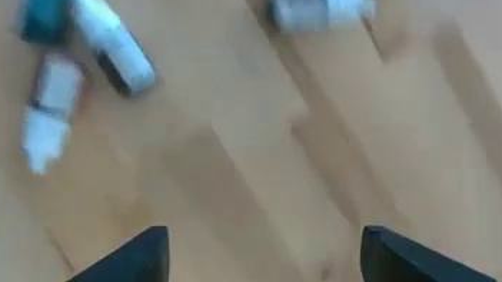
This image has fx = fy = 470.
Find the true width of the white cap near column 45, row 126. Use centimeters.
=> 1.6 centimeters.
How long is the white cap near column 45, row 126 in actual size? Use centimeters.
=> 2.4 centimeters.
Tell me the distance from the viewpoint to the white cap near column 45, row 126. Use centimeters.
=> 19.0 centimeters.
